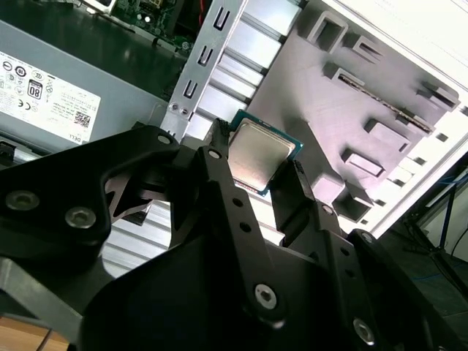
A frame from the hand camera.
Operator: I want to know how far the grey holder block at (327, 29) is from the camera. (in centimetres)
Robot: 29.5
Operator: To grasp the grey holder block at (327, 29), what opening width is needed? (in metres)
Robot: 0.034
